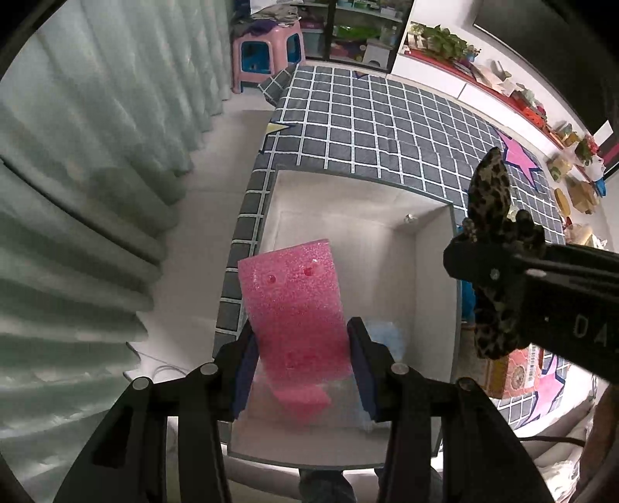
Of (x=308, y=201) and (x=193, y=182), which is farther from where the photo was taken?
(x=193, y=182)

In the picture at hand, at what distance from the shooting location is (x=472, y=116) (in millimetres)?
413

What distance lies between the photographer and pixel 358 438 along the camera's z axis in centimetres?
20.8

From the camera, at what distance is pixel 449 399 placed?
6.2cm

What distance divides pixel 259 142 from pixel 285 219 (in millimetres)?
896

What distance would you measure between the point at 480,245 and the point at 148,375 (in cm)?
104.0

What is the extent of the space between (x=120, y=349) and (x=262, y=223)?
2.808 feet

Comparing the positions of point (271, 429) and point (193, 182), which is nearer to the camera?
point (271, 429)

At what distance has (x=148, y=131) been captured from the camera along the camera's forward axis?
580mm

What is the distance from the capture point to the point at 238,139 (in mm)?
1022

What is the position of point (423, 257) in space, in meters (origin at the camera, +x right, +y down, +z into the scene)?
(0.159, -0.008, 0.288)

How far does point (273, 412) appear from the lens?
0.241 m

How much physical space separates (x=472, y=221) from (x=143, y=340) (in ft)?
3.362

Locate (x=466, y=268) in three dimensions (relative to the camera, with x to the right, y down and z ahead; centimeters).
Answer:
(7.7, 0.2, 9.4)

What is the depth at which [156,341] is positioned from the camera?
0.758 meters

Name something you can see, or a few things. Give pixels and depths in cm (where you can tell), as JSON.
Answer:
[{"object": "pink foam block", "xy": [294, 302], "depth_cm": 10.3}, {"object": "open white box", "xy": [433, 279], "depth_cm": 25.4}, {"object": "patterned orange box", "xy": [515, 372]}]

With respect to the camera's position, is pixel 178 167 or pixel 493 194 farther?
pixel 178 167

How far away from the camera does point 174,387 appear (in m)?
0.070
